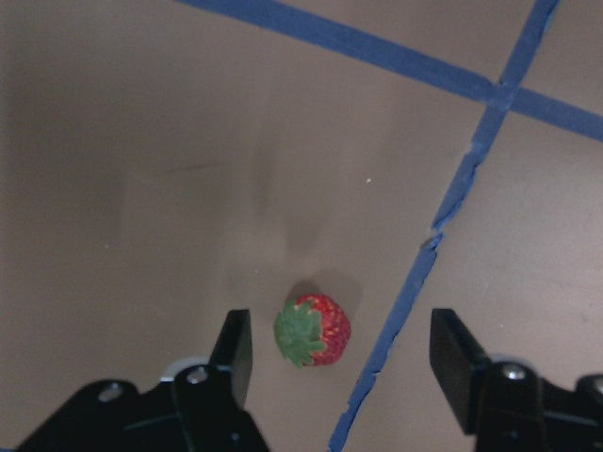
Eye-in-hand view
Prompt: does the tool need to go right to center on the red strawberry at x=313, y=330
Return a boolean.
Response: False

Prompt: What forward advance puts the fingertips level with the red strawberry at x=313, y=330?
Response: 2.5 cm

